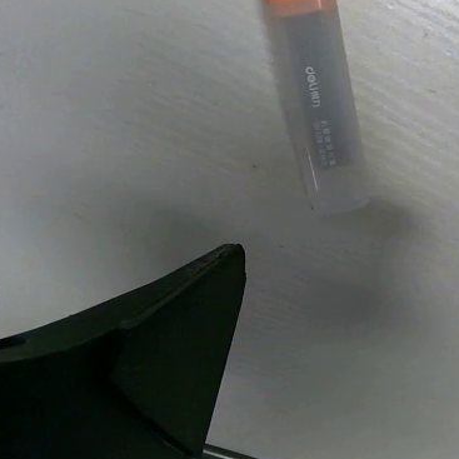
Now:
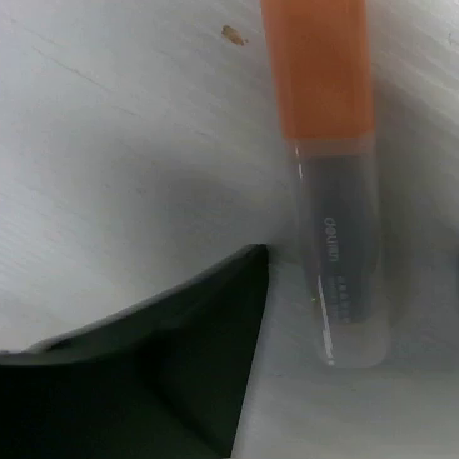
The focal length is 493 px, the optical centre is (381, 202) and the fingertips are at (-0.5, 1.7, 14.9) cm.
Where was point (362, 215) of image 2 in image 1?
[335, 67]
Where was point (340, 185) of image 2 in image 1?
[314, 39]
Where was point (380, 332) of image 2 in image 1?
[363, 178]
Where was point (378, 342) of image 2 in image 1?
[362, 185]
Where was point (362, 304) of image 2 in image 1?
[345, 150]
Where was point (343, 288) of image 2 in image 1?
[327, 131]
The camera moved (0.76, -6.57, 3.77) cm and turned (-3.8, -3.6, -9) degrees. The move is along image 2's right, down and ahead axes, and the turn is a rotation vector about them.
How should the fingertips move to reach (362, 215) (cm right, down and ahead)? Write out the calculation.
Match in image 1: (335, 67)
Lens distortion: small
With the camera's turn undone = (335, 67) rotated by (3.8, 3.6, 9) degrees = (390, 28)
Disparity in y = 28 - 215 = -187 px
Pixels from centre = 28 - 202 = -174 px
Depth = (focal length · move down - pixels from centre · move ahead) / disparity = (493 · (-6.57) - (-174) · 3.77) / (-187) = (-3239.01 - (-655.98)) / (-187) = -2583.03 / (-187) = 13.8 cm
Right of the camera = (x - centre x) · depth / focal length = (362 - 381) · 13.8 / 493 = -0.5 cm
Down from the camera = (y - centre y) · depth / focal length = (215 - 202) · 13.8 / 493 = 0.4 cm
Offset = (right, down, depth) - fingertips = (-0.5, 0.4, 13.8) - (-0.5, 1.7, 14.9) = (0.0, -1.3, -1.1) cm
If I closed now, would that point be between the fingertips? maybe
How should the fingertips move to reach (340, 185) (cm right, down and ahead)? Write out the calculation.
Match in image 1: (314, 39)
Lens distortion: small
With the camera's turn undone = (314, 39) rotated by (3.8, 3.6, 9) degrees = (373, -3)
Disparity in y = -3 - 185 = -188 px
Pixels from centre = -3 - 202 = -205 px
Depth = (focal length · move down - pixels from centre · move ahead) / disparity = (493 · (-6.57) - (-205) · 3.77) / (-188) = (-3239.01 - (-772.85)) / (-188) = -2466.16 / (-188) = 13.1 cm
Right of the camera = (x - centre x) · depth / focal length = (340 - 381) · 13.1 / 493 = -1.1 cm
Down from the camera = (y - centre y) · depth / focal length = (185 - 202) · 13.1 / 493 = -0.5 cm
Offset = (right, down, depth) - fingertips = (-1.1, -0.5, 13.1) - (-0.5, 1.7, 14.9) = (-0.6, -2.2, -1.8) cm
If I closed now, would that point be between the fingertips? no
